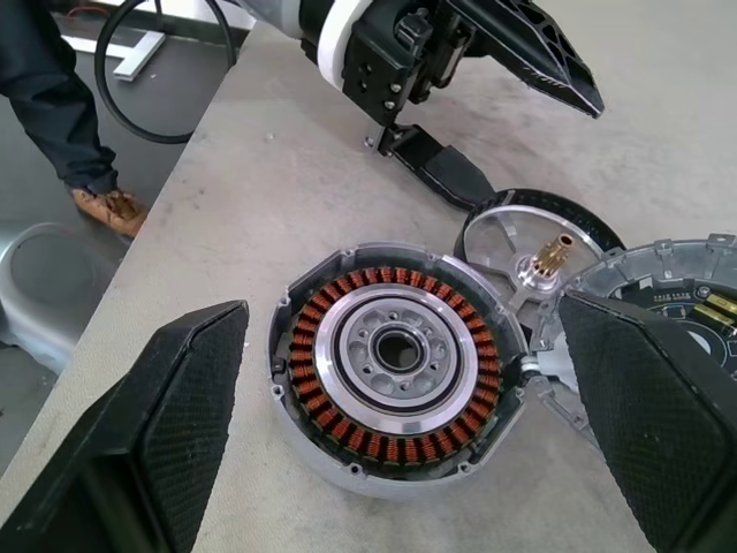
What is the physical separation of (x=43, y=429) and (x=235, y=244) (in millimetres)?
105

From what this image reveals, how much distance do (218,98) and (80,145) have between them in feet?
2.610

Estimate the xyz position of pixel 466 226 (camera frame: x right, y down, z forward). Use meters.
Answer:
(0.050, -0.025, 0.222)

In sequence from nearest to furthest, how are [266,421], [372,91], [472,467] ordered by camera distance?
1. [472,467]
2. [266,421]
3. [372,91]

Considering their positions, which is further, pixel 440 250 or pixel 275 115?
pixel 275 115

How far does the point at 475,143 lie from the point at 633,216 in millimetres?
103

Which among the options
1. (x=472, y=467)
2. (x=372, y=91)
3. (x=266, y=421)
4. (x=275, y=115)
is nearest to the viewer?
(x=472, y=467)

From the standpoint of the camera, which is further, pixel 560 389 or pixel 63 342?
pixel 63 342

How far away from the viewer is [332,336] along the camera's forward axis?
0.535ft

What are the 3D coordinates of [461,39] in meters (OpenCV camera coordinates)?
(0.040, -0.100, 0.189)

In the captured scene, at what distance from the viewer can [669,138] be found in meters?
0.318

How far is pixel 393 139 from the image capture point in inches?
9.71

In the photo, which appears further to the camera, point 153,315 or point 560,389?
point 153,315

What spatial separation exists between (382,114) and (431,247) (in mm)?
67

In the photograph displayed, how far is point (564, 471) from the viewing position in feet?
0.557

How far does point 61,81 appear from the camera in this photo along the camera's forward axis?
80.7 centimetres

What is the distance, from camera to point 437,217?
24.0cm

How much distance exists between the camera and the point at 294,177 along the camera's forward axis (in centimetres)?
24.9

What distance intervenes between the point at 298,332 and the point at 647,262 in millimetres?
128

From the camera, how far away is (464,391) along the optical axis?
157 mm

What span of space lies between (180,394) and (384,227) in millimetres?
176

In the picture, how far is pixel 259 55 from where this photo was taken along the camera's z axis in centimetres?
30.8

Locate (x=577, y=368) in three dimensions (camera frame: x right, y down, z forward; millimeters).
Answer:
(44, 19, 94)
